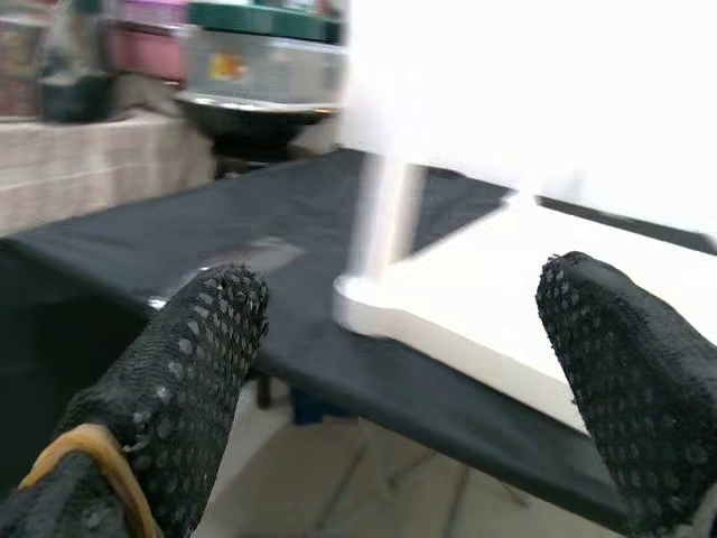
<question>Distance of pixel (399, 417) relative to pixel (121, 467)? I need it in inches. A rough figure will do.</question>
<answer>11</answer>
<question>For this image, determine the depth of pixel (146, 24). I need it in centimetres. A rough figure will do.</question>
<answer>106</answer>
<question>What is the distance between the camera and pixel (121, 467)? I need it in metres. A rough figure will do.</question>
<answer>0.06</answer>
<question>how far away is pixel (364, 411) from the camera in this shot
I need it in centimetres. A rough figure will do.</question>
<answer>33</answer>
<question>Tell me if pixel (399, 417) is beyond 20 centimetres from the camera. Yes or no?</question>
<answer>yes</answer>
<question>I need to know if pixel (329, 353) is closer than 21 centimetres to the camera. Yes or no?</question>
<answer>no</answer>
